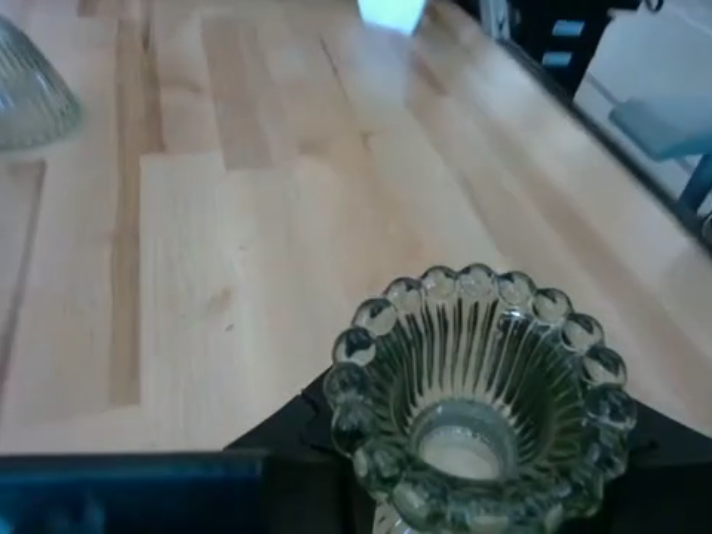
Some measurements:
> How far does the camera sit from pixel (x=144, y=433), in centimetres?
Roughly 18 cm.
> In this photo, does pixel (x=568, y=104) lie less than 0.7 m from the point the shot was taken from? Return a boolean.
True
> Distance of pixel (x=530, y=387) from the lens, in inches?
Pixel (x=530, y=387) sits about 3 in away.
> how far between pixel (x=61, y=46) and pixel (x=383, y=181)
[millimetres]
The distance is about 252 mm.
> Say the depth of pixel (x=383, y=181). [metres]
Somewhere near 0.29 m.
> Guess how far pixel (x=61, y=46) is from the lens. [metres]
The depth is 0.36 m.
